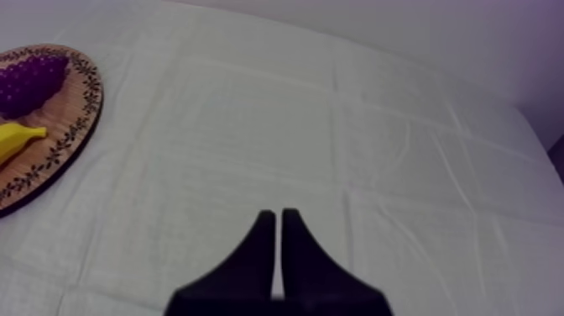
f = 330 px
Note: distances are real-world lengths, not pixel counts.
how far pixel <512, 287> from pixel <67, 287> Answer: 474 millimeters
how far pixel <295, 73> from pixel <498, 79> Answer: 510 millimeters
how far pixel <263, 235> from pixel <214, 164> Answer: 257 millimeters
